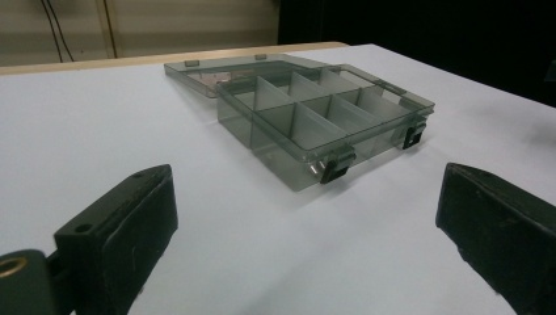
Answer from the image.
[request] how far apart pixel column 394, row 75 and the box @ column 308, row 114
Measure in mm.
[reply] About 320 millimetres.
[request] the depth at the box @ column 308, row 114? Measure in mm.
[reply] It's about 251 millimetres away.
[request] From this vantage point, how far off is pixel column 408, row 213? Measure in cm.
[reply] Looks like 22 centimetres.
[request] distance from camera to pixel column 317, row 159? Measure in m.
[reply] I'd estimate 0.21 metres.
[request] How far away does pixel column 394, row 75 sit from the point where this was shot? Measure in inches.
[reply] That's 20 inches.
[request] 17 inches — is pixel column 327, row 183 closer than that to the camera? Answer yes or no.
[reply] Yes.
